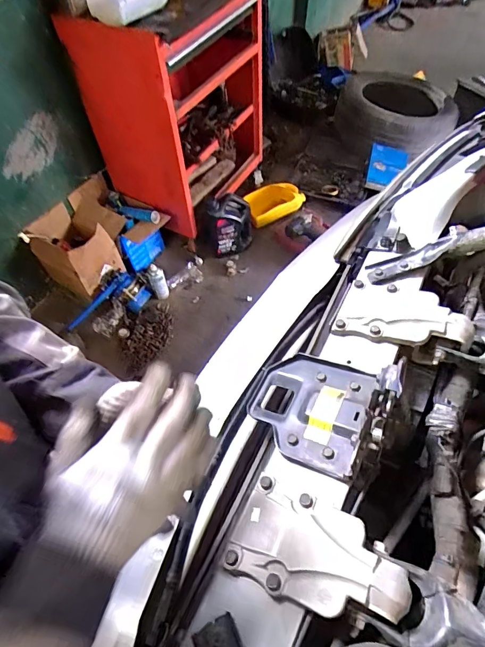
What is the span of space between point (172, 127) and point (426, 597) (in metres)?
1.507

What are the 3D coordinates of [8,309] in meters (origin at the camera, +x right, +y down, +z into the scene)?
(-0.238, -0.014, 0.407)

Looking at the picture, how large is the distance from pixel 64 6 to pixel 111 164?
0.586 metres

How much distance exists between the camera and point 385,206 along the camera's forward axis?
0.791 m

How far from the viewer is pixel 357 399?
1.817 feet

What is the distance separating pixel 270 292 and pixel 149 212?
1.029 meters

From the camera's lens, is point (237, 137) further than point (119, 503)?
Yes

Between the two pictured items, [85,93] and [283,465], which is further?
[85,93]

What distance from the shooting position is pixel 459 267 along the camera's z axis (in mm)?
710

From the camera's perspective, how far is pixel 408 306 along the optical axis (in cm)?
61.7

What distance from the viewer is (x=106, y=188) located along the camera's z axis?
1.867 metres

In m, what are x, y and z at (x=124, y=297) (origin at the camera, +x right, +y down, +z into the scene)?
(-0.521, -0.114, 1.761)

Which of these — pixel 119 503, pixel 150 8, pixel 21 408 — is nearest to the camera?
pixel 119 503

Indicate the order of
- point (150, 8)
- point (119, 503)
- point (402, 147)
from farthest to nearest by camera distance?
point (402, 147)
point (150, 8)
point (119, 503)

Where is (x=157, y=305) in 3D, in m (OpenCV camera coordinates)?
(-0.389, -0.081, 1.822)

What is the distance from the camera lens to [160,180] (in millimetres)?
1703

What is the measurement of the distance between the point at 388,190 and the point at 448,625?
69.5 centimetres

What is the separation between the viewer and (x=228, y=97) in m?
1.923

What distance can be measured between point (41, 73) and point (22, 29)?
138mm

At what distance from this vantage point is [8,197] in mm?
1529

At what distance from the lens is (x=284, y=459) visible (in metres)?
0.518

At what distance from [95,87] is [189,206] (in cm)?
55.7

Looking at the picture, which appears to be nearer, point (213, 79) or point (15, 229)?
point (15, 229)
